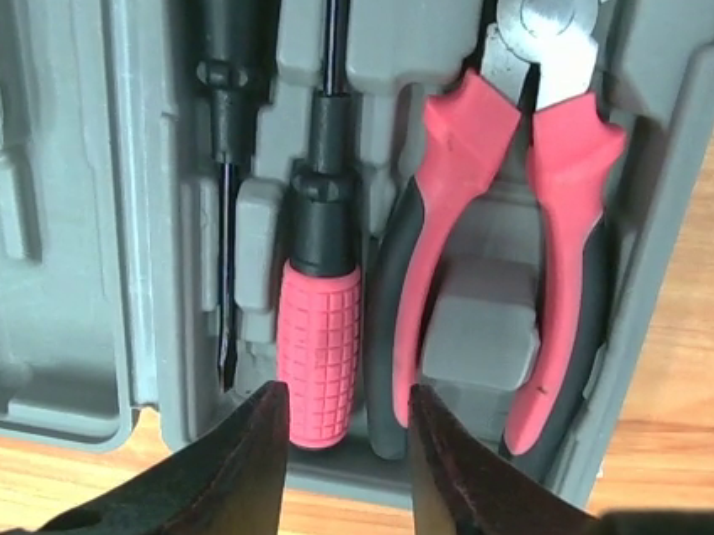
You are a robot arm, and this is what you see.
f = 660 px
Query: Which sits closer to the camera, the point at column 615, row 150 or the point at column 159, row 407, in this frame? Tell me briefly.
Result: The point at column 615, row 150, I think.
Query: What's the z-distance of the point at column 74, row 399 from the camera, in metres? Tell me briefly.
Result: Roughly 0.197 metres.
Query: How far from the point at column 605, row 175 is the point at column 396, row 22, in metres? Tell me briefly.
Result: Roughly 0.055 metres in a straight line.
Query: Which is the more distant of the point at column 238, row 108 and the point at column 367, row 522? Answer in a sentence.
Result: The point at column 367, row 522 is further away.
